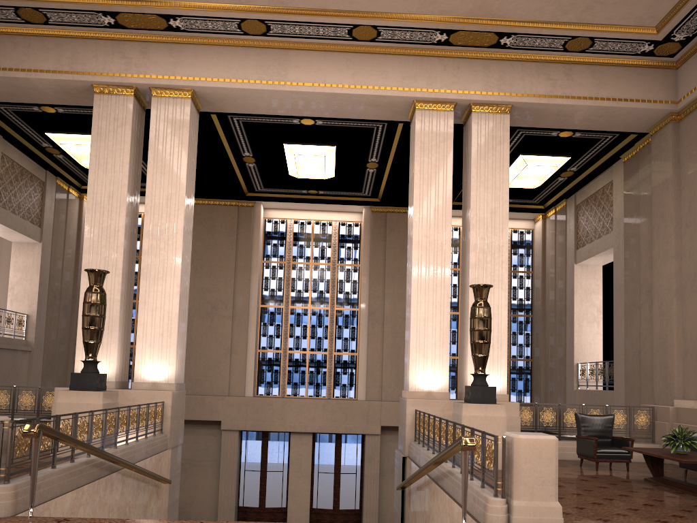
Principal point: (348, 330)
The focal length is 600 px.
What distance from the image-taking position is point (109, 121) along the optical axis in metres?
10.7

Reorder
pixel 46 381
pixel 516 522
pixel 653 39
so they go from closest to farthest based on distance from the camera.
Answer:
pixel 516 522 → pixel 653 39 → pixel 46 381

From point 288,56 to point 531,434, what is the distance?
8.41 metres

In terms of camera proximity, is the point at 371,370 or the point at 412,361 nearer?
the point at 412,361

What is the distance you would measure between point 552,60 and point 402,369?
900 centimetres

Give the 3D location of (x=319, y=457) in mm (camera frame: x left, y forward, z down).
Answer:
(827, 17148, 3627)

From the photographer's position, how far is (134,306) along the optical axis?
58.2 ft

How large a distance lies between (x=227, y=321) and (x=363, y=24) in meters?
9.34

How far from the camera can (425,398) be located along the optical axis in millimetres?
10466

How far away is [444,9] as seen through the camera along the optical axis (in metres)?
9.78

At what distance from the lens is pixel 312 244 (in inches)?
712

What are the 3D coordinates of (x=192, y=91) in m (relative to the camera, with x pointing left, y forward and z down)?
(2.80, 10.79, -4.29)

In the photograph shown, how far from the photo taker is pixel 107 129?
35.0ft

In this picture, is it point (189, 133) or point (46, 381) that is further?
point (46, 381)

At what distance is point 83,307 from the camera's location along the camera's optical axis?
9047 millimetres

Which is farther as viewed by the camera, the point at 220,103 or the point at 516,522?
the point at 220,103

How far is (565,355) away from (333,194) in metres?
7.76

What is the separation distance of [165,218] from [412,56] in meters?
5.31

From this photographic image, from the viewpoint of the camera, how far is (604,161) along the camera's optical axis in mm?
13798

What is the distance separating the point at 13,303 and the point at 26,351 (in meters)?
1.32

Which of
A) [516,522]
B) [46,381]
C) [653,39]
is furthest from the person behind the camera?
[46,381]

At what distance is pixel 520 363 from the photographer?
18.0 meters

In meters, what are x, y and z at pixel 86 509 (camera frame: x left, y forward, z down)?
(2.88, 6.60, 1.96)
